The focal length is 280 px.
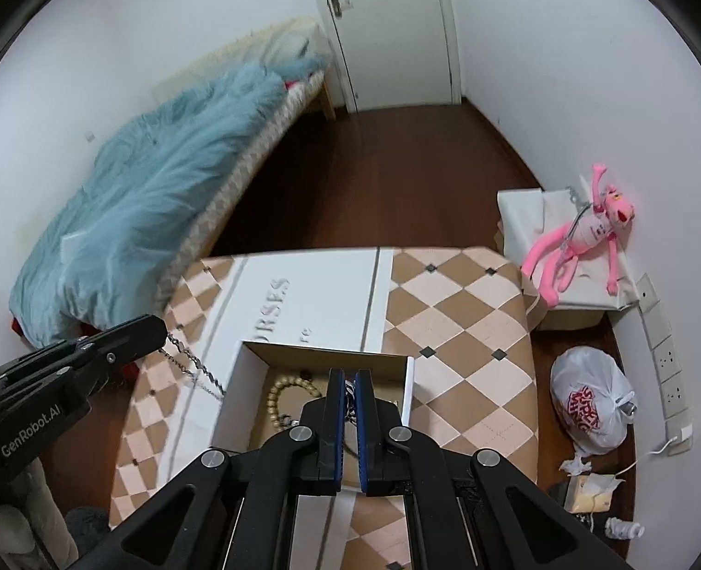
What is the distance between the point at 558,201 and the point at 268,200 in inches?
51.78

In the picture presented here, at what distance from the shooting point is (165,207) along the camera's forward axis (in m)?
0.496

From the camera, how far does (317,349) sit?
0.852ft

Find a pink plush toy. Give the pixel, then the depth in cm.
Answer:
(577, 240), 57.6 cm

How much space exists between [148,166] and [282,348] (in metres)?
0.912

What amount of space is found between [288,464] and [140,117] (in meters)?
2.424

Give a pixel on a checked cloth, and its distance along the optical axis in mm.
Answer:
(462,313), 325 mm

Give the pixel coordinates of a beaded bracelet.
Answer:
(282, 392)

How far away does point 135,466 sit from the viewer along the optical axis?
26.8 centimetres

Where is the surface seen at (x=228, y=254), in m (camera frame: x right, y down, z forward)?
(-0.557, -0.146, 1.214)

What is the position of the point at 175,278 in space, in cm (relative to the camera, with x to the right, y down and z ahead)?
(-37.8, -1.9, 53.4)

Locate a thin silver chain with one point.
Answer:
[194, 357]

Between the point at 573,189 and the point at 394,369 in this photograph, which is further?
the point at 573,189

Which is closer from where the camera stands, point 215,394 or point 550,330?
point 215,394

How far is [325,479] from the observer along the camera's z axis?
61 millimetres

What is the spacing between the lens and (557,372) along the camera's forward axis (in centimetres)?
56.4

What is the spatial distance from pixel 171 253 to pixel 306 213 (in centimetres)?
81.3

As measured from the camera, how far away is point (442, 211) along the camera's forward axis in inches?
43.33

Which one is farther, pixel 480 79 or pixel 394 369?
pixel 480 79

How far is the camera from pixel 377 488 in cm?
6.4

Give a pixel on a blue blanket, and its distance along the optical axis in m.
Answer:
[157, 188], 0.508 m

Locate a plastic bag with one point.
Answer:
[590,400]

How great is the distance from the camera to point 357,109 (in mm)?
2043
